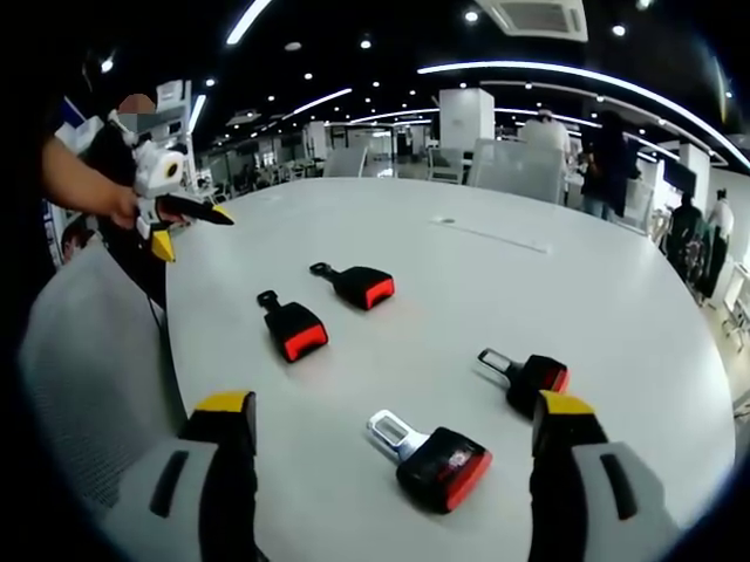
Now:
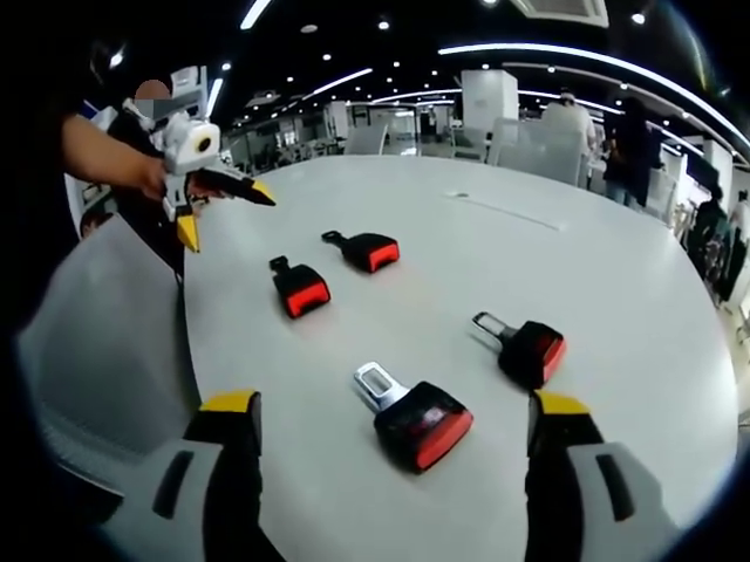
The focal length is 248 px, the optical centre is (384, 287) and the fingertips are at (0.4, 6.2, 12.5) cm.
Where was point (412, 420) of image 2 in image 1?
[437, 467]
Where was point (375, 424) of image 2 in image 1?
[398, 475]
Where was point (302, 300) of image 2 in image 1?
[300, 343]
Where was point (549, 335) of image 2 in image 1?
[554, 368]
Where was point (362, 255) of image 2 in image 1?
[358, 292]
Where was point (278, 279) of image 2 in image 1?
[270, 318]
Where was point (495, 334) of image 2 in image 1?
[501, 370]
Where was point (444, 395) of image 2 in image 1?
[464, 439]
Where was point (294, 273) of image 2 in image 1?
[286, 311]
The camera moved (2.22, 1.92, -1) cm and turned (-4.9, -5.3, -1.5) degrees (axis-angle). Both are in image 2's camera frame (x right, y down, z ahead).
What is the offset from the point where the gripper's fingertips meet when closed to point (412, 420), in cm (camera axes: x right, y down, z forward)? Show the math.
Match in image 1: (437, 467)
Lens distortion: too large to triangulate
Estimated depth: about 12.6 cm
Right of the camera: about 1.6 cm
Down from the camera: about 7.6 cm
Offset = (right, down, depth) - fingertips = (1.6, 7.6, 12.6) - (0.4, 6.2, 12.5) = (1.2, 1.4, 0.1) cm
Between the fingers? maybe
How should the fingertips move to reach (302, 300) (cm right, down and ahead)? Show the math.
Match in image 1: (300, 343)
Lens distortion: too large to triangulate
Estimated depth: about 23.9 cm
Right of the camera: about -8.2 cm
Down from the camera: about 1.3 cm
Offset = (right, down, depth) - fingertips = (-8.2, 1.3, 23.9) - (0.4, 6.2, 12.5) = (-8.6, -4.9, 11.4) cm
Between the fingers? no
